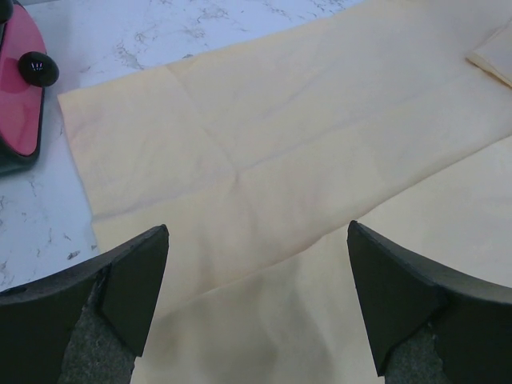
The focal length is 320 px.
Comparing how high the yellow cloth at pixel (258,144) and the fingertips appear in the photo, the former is higher.
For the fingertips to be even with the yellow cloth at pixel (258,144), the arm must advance 13 cm.
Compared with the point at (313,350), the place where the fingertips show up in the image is higher.
